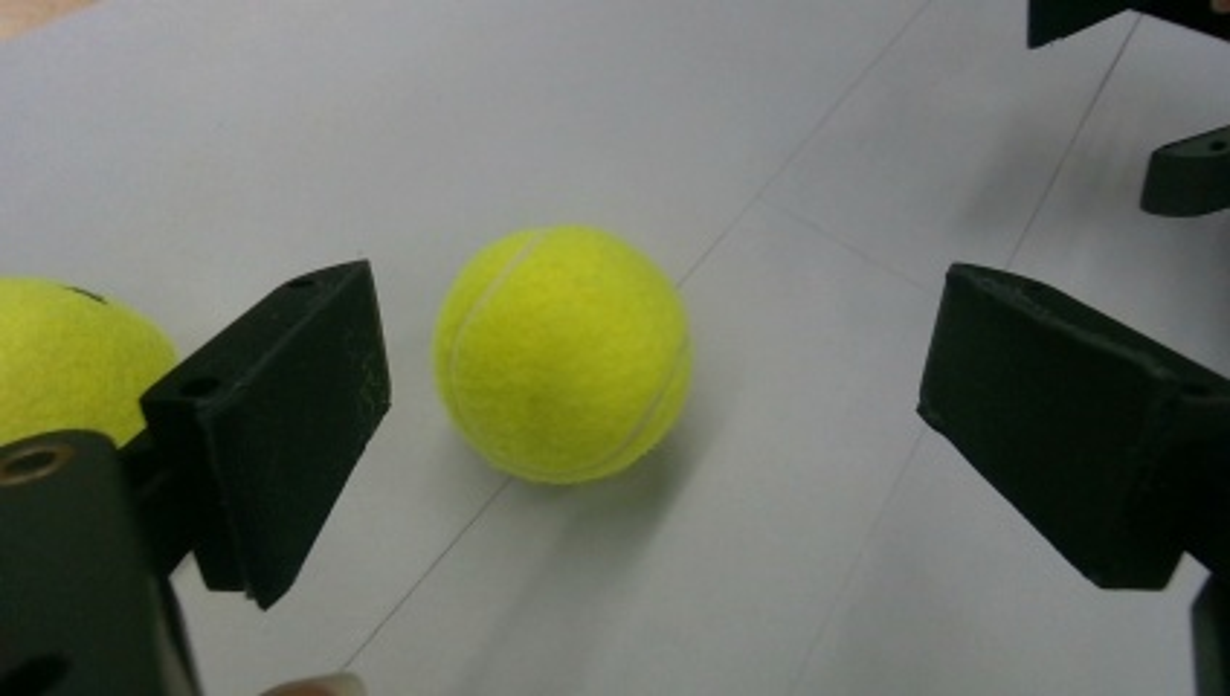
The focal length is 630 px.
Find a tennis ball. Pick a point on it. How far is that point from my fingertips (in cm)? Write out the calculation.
Where the fingertips would meet: at (642, 321), depth ≈ 10.8 cm
Tennis ball: at (561, 352), depth ≈ 13.6 cm
Ahead = object depth − fingertip depth = 13.6 − 10.8 = 2.8 cm
Right of the fingertips ≈ -1.6 cm
Down from the fingertips ≈ 0.5 cm
Straight-line distance = √(ahead² + right² + down²) = √(2.8² + (-1.6)² + 0.5²) = 3.3 cm
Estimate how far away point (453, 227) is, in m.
0.230
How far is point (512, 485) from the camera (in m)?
0.181
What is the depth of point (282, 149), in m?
0.246
